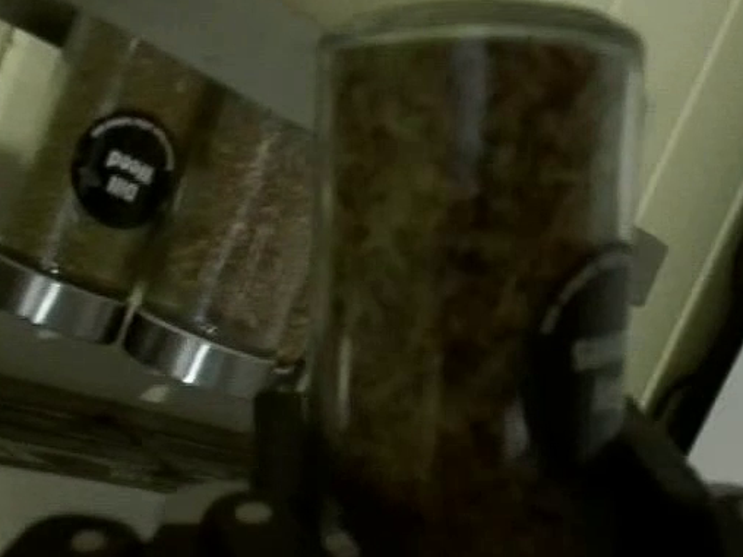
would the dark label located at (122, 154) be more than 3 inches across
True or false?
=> False.
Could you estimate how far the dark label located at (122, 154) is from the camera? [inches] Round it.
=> 11
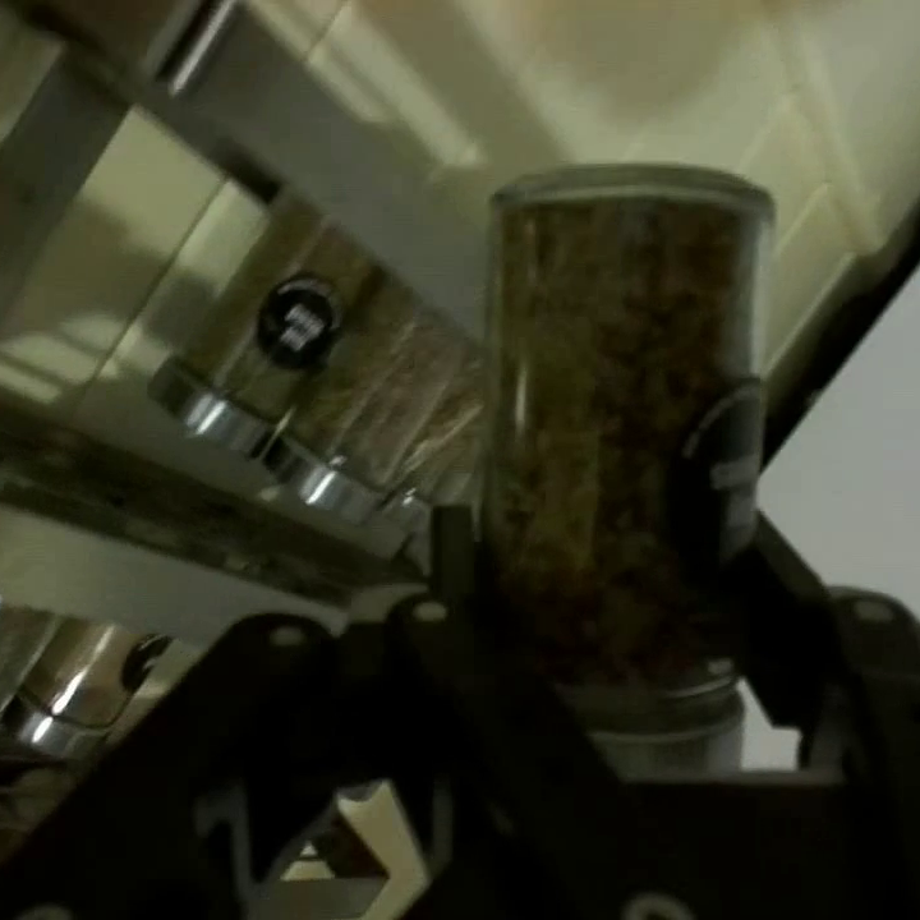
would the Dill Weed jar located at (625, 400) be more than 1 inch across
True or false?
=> True.
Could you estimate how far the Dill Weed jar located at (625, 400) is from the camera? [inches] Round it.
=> 5
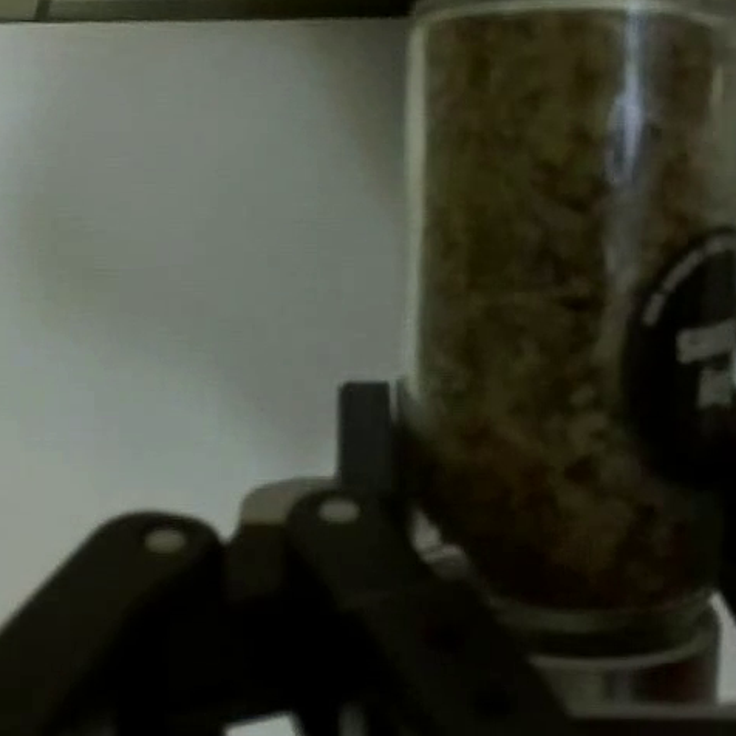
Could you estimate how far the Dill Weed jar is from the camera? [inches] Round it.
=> 5
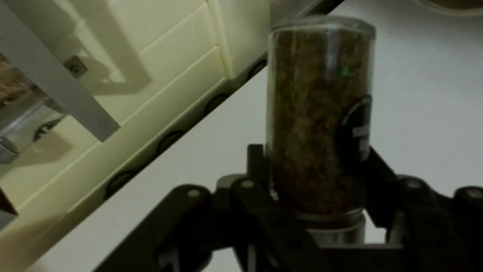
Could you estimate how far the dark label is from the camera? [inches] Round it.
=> 5
